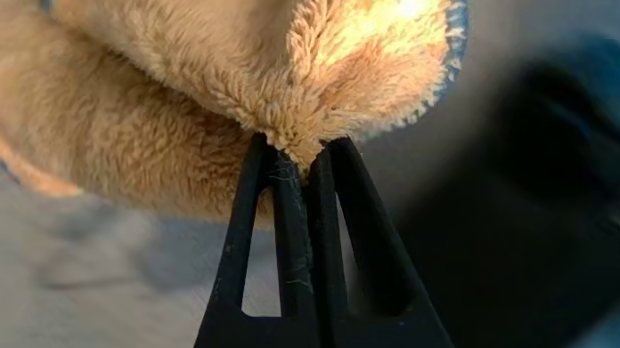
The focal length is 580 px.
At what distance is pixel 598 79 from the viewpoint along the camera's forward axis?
0.45 meters

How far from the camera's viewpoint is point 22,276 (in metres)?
0.47

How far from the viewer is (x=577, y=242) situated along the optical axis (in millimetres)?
375

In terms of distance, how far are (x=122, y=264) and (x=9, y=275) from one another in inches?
3.67

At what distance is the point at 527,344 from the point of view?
380 mm

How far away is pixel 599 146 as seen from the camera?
1.435 ft

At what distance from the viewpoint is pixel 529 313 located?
38.5 cm

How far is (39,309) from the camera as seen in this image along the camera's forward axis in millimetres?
491

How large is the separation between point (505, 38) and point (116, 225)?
372 mm

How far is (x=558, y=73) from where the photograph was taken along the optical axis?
471 millimetres

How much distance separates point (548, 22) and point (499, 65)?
5.4 centimetres

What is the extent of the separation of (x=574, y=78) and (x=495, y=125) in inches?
5.01

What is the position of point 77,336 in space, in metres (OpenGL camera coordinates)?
(-0.218, -0.153, -0.526)

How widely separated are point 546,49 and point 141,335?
465 mm

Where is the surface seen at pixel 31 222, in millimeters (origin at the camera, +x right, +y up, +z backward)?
(-221, -39, -440)

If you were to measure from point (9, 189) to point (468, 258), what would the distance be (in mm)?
356

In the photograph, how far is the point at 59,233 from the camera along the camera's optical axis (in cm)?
45.7

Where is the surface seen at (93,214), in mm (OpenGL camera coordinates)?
(-178, -33, -460)
